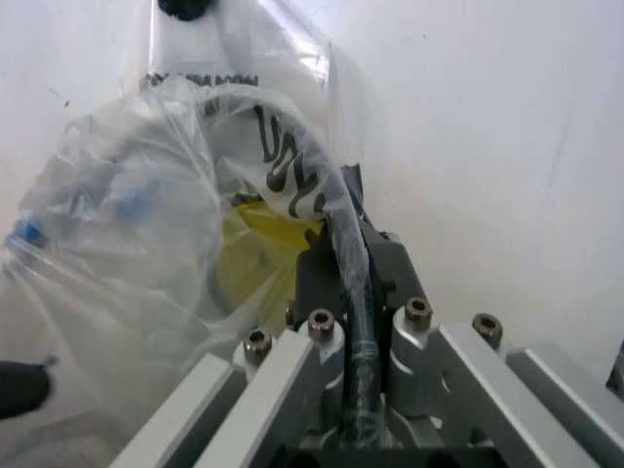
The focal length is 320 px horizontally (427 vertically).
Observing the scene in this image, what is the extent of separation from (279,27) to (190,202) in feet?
0.740

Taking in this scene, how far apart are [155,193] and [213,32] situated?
0.238 m

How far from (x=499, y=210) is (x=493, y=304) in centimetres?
10.0

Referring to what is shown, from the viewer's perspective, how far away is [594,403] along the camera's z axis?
6.0 cm

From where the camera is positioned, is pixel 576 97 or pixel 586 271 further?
pixel 586 271

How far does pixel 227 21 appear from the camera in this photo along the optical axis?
339mm

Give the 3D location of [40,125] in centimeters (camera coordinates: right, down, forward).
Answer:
(-39.3, -12.2, 46.0)

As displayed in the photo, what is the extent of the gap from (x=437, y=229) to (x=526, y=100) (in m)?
0.135

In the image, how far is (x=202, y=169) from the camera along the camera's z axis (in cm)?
14.9

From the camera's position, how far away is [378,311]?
0.323 ft

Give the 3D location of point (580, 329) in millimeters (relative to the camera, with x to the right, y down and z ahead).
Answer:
(342, 87, 390)

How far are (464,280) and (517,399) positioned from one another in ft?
1.228

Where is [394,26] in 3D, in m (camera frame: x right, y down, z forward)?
(0.089, -0.161, 0.321)

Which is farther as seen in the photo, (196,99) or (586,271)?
(586,271)

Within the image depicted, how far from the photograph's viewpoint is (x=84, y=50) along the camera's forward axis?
40.3cm

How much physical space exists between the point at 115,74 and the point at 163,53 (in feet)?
0.411

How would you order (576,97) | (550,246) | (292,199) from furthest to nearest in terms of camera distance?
(550,246) > (576,97) > (292,199)

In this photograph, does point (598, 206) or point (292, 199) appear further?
point (598, 206)

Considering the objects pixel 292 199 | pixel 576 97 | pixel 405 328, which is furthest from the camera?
pixel 576 97

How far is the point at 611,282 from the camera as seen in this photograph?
14.24 inches

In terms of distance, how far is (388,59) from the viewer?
0.333 m

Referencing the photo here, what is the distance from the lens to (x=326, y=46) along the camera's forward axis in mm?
323

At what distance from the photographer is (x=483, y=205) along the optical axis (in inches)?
14.29
